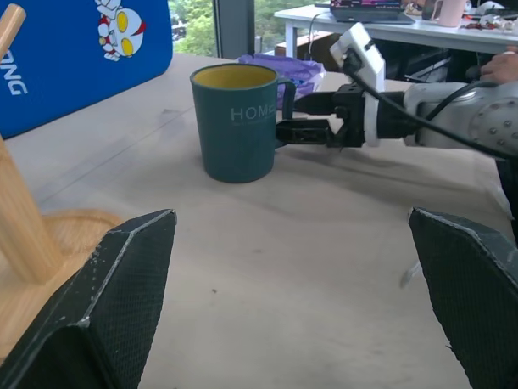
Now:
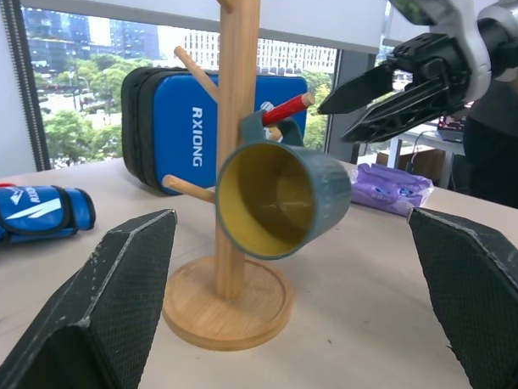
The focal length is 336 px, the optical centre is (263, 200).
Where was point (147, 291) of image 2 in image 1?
on the gripper
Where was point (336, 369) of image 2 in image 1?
[215, 336]
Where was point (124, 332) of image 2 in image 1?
on the gripper
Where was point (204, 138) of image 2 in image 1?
[16, 52]
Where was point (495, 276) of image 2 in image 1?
on the gripper
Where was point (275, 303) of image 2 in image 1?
hidden
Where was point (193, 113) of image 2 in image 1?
out of view
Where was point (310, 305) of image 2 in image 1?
[182, 252]
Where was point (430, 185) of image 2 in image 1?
[321, 70]
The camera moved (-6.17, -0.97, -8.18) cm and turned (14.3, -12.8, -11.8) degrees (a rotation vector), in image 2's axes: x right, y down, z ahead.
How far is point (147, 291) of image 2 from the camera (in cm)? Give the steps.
Match in image 1: it moves with the camera, so can't triangulate
Estimated depth ≈ 7.9 cm
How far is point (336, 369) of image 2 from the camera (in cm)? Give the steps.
Match in image 1: (215, 336)
Lens distortion: small
With the camera's turn undone = (215, 336) rotated by (-14.3, 12.8, 11.8) degrees = (249, 436)
Shift in x = 249 - 336 = -87 px
Pixels from centre = 249 - 263 = -14 px
Depth = (focal length · move right - pixels from centre · move ahead) / shift = (336 · (-6.17) - (-14) · (-8.18)) / (-87) = (-2073.12 - 114.52) / (-87) = -2187.64 / (-87) = 25.1 cm
